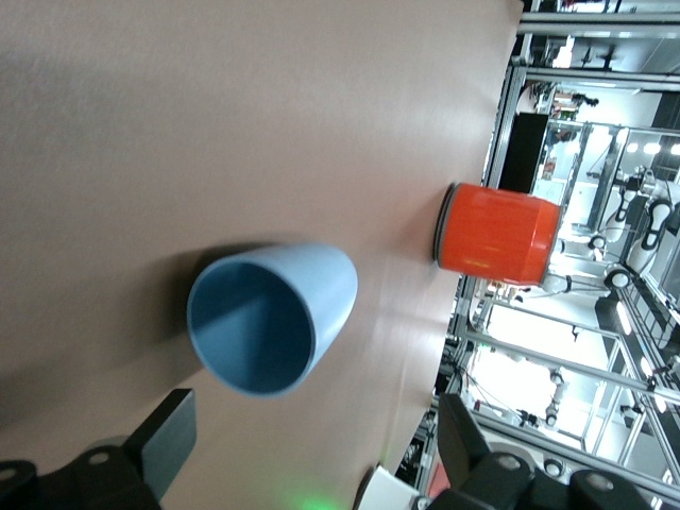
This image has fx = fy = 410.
Operator: Quick one: depth of point (x=199, y=453)?
Robot: Along the camera's viewing axis, point (x=199, y=453) is 26.3 cm out.
Operator: camera to point (x=105, y=175) longer than camera to point (x=183, y=112)? Write 1 for yes and 0 for no.
Robot: 0
Operator: What's the distance from my viewpoint to point (x=79, y=23)?
Robot: The camera sees point (x=79, y=23) at a depth of 14.1 cm.
Operator: what is distance between point (x=79, y=23) and point (x=199, y=453)
Robot: Point (x=199, y=453) lies at a distance from point (x=79, y=23) of about 24.0 cm.
Operator: Ranking point (x=173, y=237) and point (x=419, y=38) by distance from the camera, which comes out farther?
Robot: Out of point (x=173, y=237) and point (x=419, y=38), the one further from the camera is point (x=419, y=38).
Operator: depth from camera for point (x=102, y=179)
Robot: The camera sees point (x=102, y=179) at a depth of 16.2 cm.
